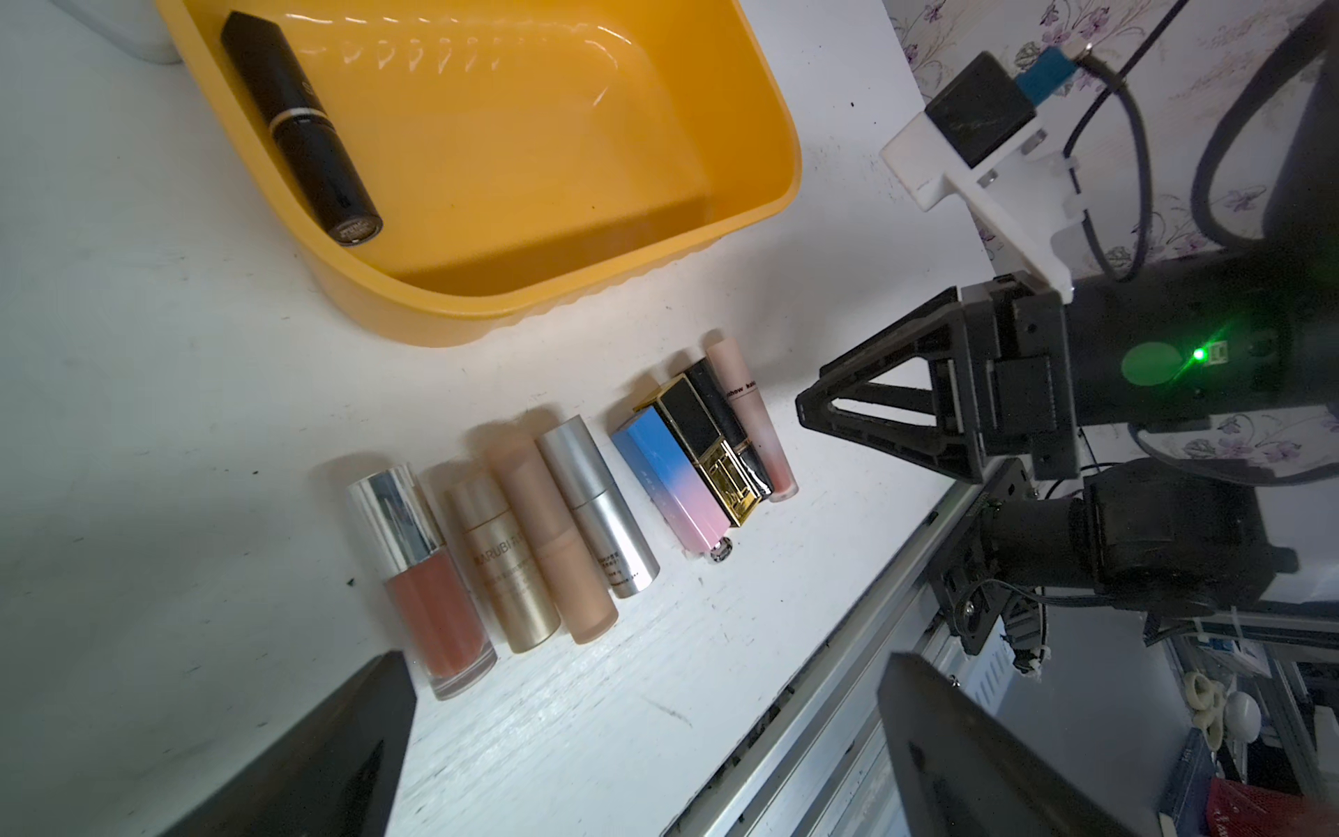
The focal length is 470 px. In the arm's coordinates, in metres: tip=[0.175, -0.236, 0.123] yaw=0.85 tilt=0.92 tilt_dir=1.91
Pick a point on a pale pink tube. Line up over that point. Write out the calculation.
Pale pink tube: at (727, 361)
Spot straight below the gripper: (517, 628)
Offset right in the image: about 0.106 m
Offset up in the image: about 0.124 m
Image right, in the arm's axes = (cos(yaw), sin(yaw)) = (cos(0.85), sin(0.85)) = (0.660, 0.751)
Image up, in the arm's axes = (-sin(yaw), cos(yaw)) = (-0.751, 0.660)
Move = offset right * image right + offset up * image up = 0.106 * (0.660, 0.751) + 0.124 * (-0.751, 0.660) = (-0.023, 0.161) m
Target = tip + move = (0.175, -0.236) + (-0.023, 0.161) = (0.152, -0.075) m
Distance to move = sqrt((-0.023)^2 + 0.161^2) = 0.163 m
Lined up before moving (within 0.02 m)? 0.163 >= 0.02, so no
